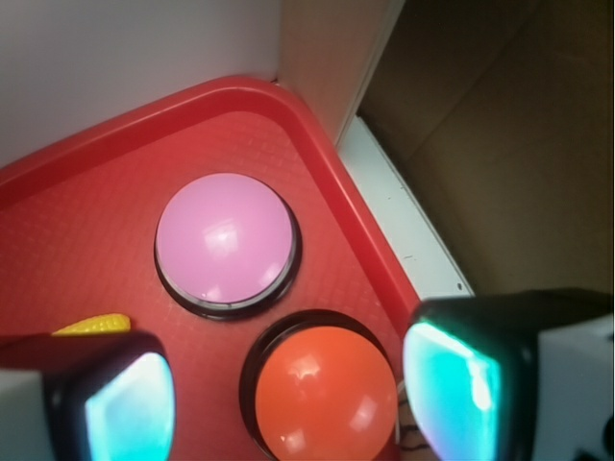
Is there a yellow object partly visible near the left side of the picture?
Yes, a small yellow object is partly visible there.

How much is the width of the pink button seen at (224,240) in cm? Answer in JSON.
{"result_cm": 7.0}

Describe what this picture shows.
Two round push buttons, one pink and one orange, sit on a red tray beside a small yellow object, with the gripper's glowing fingers at the bottom of the view.

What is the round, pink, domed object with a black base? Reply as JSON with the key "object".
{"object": "push button"}

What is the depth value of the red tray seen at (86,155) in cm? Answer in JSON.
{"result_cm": 19.7}

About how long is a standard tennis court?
A standard tennis court is about 23.8 metres long.

